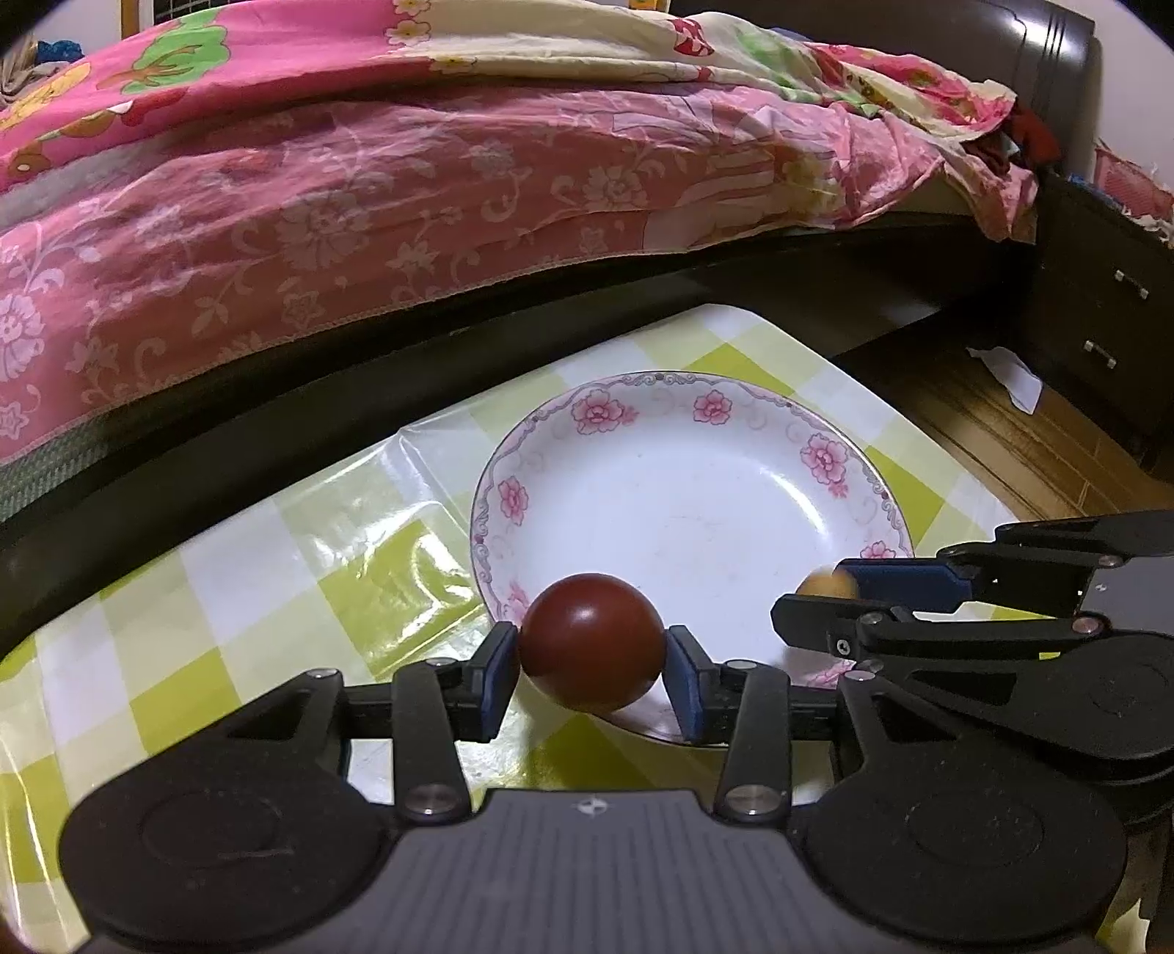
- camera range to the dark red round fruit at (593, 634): 13 cm
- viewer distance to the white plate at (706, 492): 25 cm
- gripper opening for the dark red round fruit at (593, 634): 4 cm
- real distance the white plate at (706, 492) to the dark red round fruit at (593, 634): 14 cm
